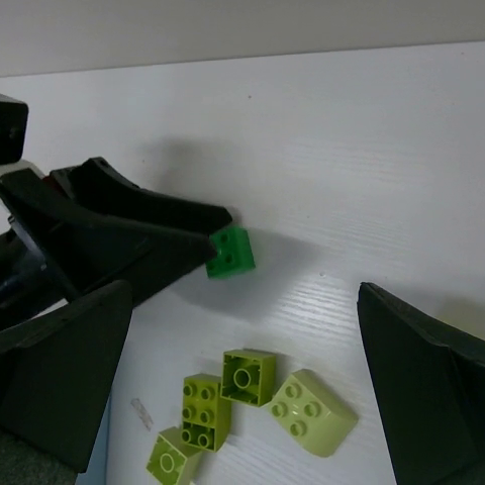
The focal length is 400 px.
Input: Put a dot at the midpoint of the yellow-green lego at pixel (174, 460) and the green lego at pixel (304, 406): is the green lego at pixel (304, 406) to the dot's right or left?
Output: Right
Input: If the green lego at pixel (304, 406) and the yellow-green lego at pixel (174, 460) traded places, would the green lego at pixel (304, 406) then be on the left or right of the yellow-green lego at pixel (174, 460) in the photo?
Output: Left
